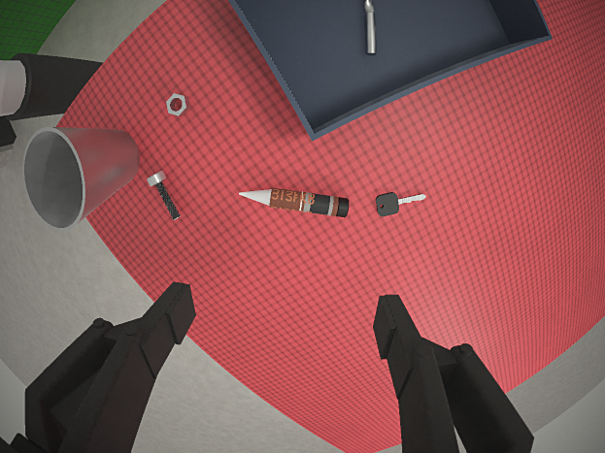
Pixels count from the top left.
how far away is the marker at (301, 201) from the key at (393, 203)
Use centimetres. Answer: About 9.0 centimetres apart.
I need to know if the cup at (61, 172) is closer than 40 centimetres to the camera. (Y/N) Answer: Y
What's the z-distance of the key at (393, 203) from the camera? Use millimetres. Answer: 263 millimetres or so.
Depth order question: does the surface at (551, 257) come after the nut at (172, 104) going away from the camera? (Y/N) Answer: Y
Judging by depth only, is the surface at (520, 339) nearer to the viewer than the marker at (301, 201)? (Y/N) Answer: N
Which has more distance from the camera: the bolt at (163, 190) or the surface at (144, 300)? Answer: The surface at (144, 300), I'd say.
